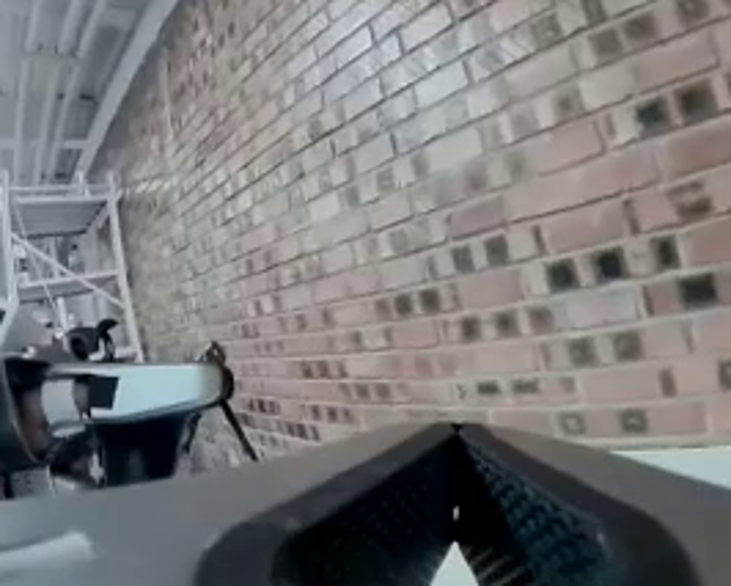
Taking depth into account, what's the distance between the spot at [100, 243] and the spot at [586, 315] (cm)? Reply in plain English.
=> That's roughly 322.9 centimetres.
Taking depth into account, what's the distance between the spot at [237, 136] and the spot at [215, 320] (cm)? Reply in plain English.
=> That's roughly 64.1 centimetres.
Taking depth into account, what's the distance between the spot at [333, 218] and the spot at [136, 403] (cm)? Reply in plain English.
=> That's roughly 72.8 centimetres.
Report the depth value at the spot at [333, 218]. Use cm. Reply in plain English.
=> Looks like 91.8 centimetres.
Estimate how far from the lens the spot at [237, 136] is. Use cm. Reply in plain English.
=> It's 117.6 centimetres away.
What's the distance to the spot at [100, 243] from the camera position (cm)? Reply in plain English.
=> About 286.2 centimetres from the camera.
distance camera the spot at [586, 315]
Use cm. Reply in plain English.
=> Close to 55.4 centimetres.
